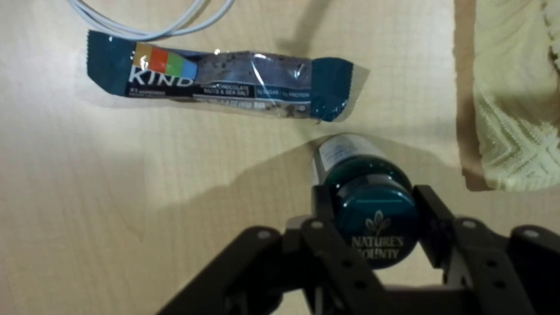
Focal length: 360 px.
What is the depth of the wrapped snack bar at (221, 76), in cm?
20.9
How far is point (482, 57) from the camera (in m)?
0.243
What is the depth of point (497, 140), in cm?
24.3
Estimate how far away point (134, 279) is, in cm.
27.2
